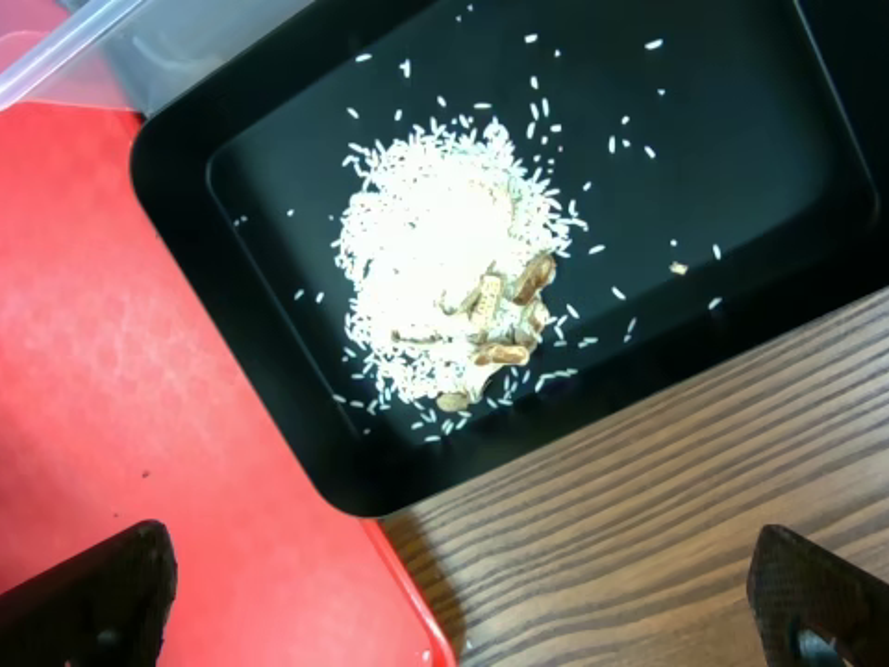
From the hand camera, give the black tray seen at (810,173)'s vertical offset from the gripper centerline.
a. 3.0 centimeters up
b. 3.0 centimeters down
a
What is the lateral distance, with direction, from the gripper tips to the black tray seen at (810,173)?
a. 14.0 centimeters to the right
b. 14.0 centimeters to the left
a
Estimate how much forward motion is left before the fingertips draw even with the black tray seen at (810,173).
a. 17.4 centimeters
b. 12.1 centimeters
a
